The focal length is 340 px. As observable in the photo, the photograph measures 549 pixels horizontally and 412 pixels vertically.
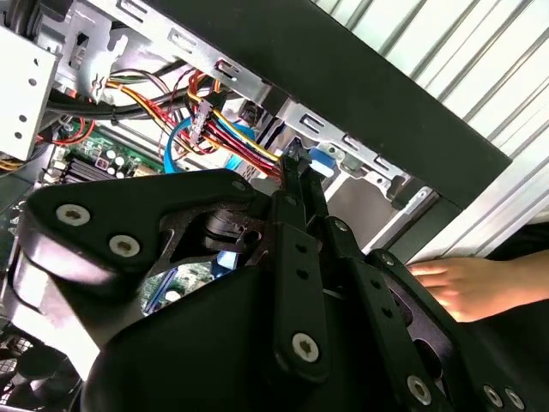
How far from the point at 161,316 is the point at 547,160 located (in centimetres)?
46.3

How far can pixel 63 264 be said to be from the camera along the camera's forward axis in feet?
0.216

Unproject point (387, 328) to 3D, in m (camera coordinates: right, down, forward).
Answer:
(0.027, 0.029, 0.079)

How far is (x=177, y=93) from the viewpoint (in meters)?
0.255

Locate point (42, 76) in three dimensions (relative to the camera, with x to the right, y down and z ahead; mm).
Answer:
(-105, -58, 153)

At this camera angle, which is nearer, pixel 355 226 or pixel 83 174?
pixel 355 226

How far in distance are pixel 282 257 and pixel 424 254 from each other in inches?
16.39

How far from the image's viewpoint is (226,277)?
8.3 cm

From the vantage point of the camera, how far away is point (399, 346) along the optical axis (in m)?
0.075

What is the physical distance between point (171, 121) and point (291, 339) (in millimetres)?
224

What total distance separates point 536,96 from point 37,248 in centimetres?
43.4

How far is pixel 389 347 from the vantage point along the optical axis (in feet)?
0.241

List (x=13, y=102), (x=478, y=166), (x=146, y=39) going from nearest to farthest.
(x=13, y=102) → (x=478, y=166) → (x=146, y=39)

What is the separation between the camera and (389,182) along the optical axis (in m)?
0.197

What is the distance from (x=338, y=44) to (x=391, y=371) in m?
0.126

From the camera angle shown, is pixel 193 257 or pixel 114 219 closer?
pixel 114 219

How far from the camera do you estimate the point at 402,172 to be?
184mm

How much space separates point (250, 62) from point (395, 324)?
117mm

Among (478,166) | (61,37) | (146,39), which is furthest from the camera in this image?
(146,39)

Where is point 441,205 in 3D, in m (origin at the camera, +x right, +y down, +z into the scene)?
(0.095, 0.001, 0.191)

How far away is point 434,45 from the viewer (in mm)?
311

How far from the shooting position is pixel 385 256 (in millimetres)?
123

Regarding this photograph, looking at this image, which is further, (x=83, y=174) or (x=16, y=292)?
(x=83, y=174)
